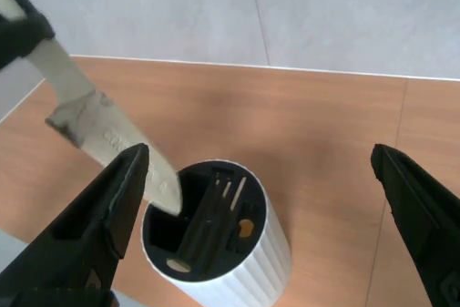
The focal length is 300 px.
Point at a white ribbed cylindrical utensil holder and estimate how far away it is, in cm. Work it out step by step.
Position in the image: (226, 262)
Edges: (180, 289), (266, 193)
Apparent size = sqrt((266 - 180)^2 + (289 - 193)^2) = 129 px
Actual size ≈ 13.5 cm
Distance from the camera = focal length * actual size / apparent size = 300 * 13.5 / 129 = 31.4 cm
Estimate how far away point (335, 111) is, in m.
0.67
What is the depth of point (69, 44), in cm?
103.7
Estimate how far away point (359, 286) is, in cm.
45.5
